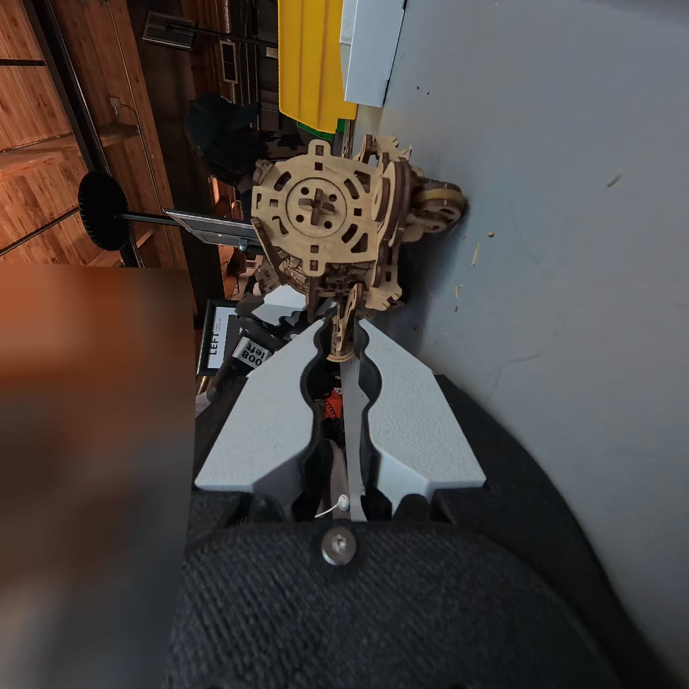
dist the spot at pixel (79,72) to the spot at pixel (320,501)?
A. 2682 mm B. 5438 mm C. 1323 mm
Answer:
B.
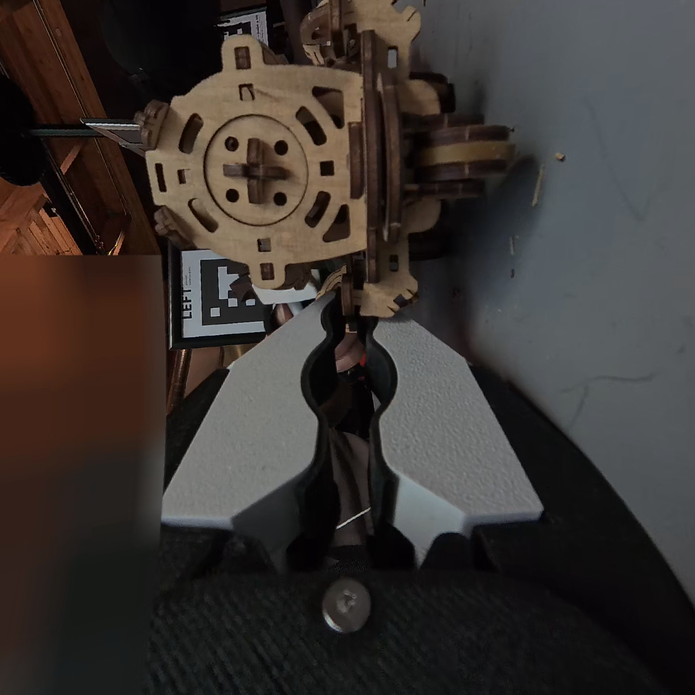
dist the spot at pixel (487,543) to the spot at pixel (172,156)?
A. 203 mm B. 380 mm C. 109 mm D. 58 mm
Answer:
C.
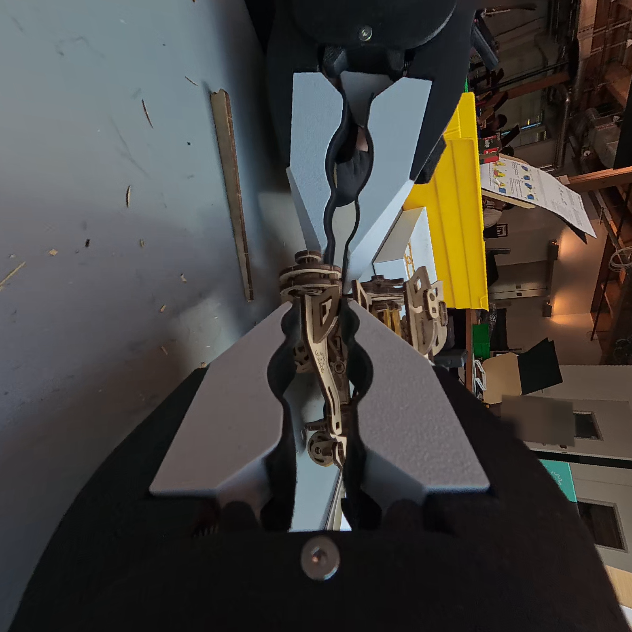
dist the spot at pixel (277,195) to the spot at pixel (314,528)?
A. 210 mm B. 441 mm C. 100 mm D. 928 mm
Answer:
A.
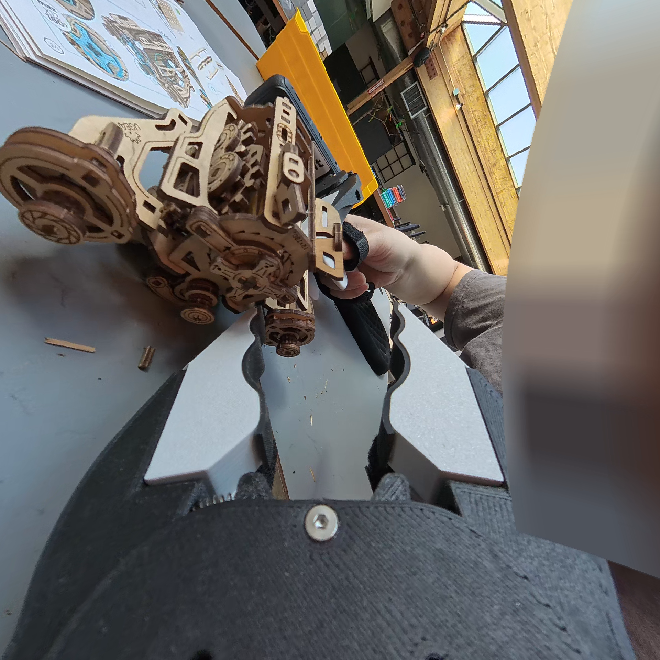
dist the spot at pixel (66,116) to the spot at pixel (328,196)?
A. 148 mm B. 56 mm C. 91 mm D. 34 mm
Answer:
A.
